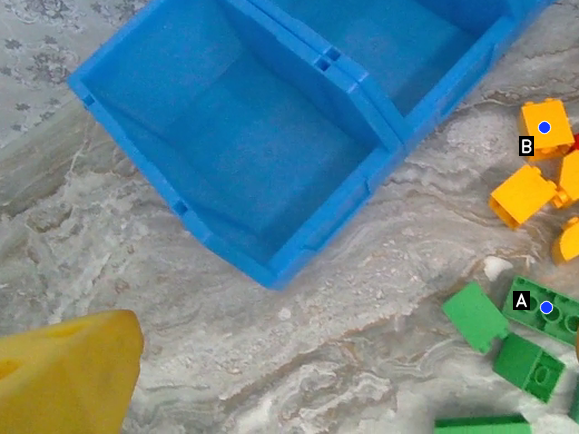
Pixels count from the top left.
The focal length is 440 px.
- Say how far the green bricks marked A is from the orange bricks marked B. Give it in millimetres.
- Around 139 mm
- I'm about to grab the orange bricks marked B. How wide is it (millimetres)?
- Around 36 mm
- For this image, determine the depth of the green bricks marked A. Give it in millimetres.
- Around 321 mm
